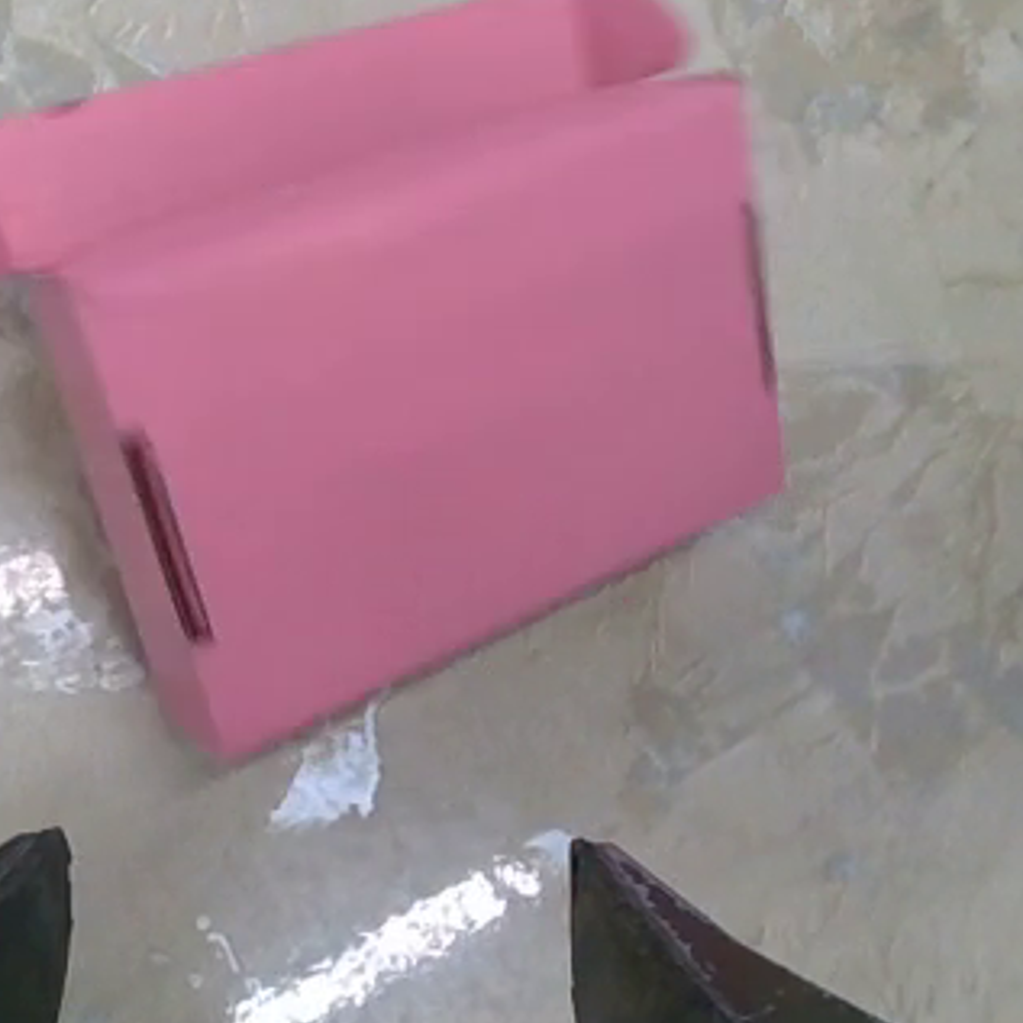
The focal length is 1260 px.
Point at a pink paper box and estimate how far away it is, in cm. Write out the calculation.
Location: (398, 308)
Edges: (284, 49), (552, 605)
Span in the image = √((552 - 284)² + (605 - 49)²) = 617 px
True span ≈ 10.9 cm
Distance from the camera = focal length · true span / span in the image = 1260 · 10.9 / 617 = 22.3 cm
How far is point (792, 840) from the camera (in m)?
0.271
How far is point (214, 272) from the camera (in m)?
0.190
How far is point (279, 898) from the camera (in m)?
0.231
